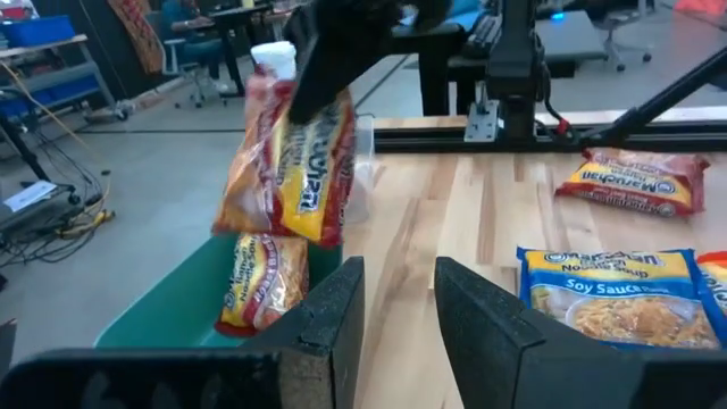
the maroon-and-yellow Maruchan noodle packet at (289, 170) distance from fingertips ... 16.4 cm
